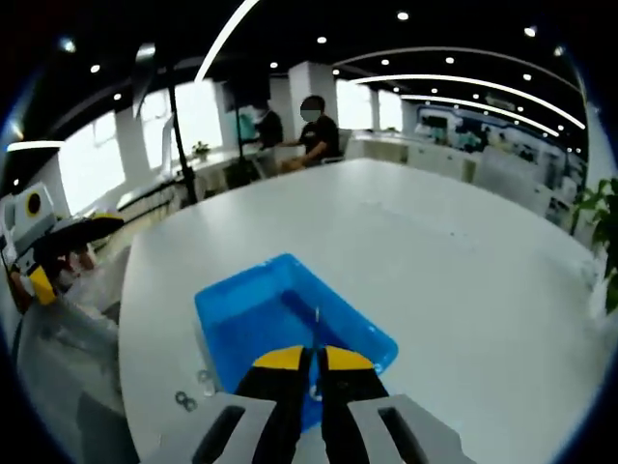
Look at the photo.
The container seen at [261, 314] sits 23.1 cm from the camera.
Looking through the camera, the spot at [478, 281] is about 23.6 cm away.
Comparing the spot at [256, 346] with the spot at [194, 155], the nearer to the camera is the spot at [256, 346].
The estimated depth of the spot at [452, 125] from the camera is 353.9 cm.
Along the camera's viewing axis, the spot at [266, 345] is 19.4 cm out.
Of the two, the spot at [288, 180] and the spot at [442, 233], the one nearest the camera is the spot at [442, 233].
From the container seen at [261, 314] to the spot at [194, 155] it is 309.3 cm.
